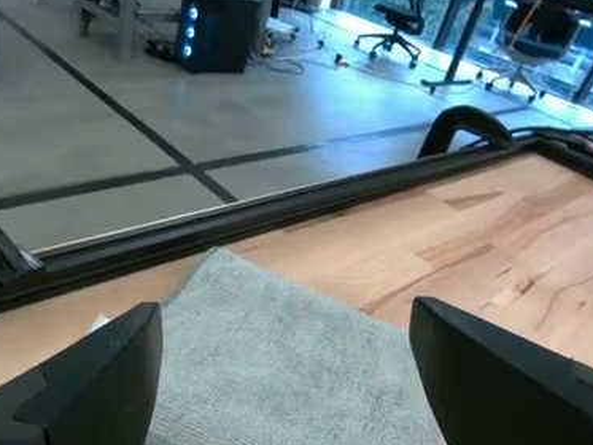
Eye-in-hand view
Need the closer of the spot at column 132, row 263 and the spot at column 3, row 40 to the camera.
The spot at column 132, row 263.
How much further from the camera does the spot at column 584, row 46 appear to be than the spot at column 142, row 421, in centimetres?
401.6 centimetres.
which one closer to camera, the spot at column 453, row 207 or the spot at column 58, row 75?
The spot at column 453, row 207.
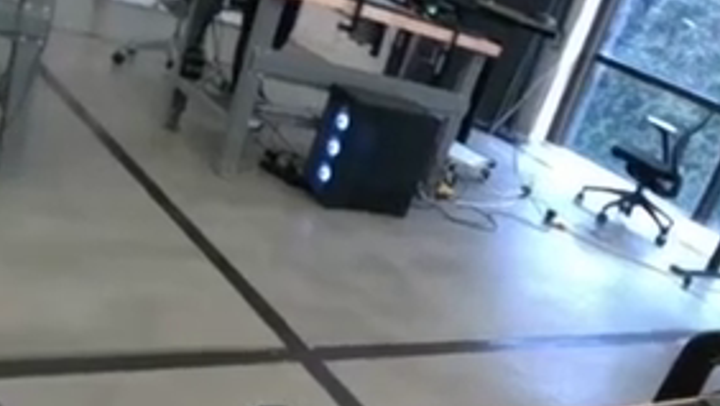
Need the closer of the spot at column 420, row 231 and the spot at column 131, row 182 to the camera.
The spot at column 131, row 182.
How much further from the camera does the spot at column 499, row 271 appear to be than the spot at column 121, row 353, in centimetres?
144.6 centimetres.
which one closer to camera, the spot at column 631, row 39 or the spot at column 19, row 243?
The spot at column 19, row 243.
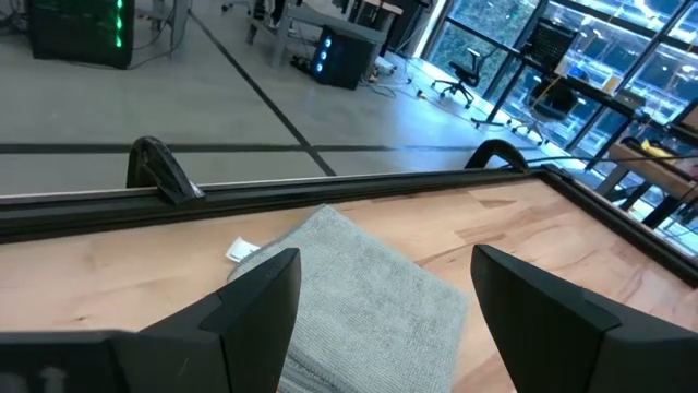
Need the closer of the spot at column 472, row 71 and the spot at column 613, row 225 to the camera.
The spot at column 613, row 225.
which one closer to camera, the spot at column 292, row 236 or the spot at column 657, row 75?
The spot at column 292, row 236.
